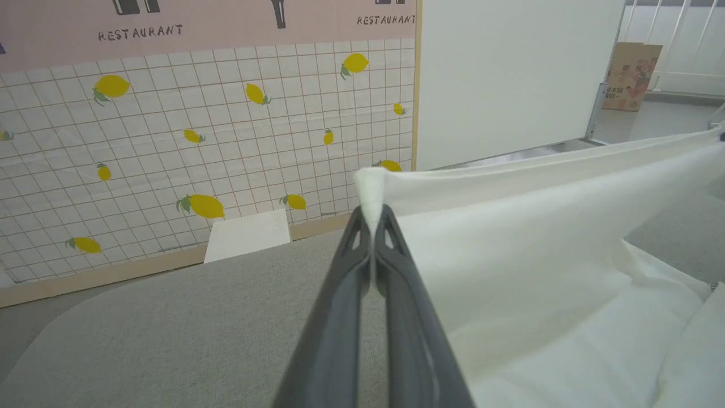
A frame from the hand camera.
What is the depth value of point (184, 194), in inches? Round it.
roughly 31 inches
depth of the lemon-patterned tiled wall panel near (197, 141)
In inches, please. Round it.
roughly 29 inches
